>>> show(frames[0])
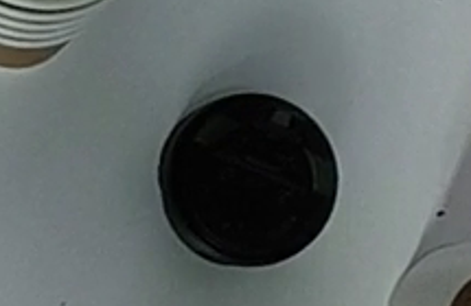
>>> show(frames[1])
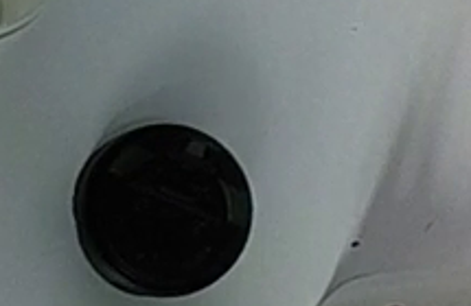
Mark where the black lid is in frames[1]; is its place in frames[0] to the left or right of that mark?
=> right
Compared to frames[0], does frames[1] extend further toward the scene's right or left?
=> right
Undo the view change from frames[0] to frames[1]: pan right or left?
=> left
